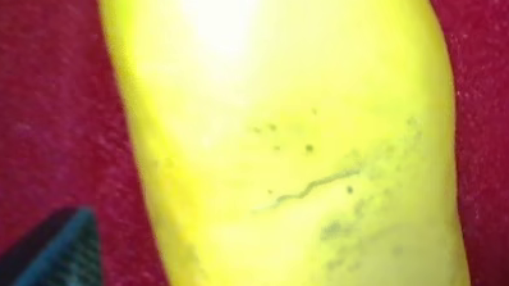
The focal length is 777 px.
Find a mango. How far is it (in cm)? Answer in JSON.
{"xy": [275, 94], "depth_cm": 11.6}
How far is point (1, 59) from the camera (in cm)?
16.4
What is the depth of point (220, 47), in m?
0.116
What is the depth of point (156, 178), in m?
0.125
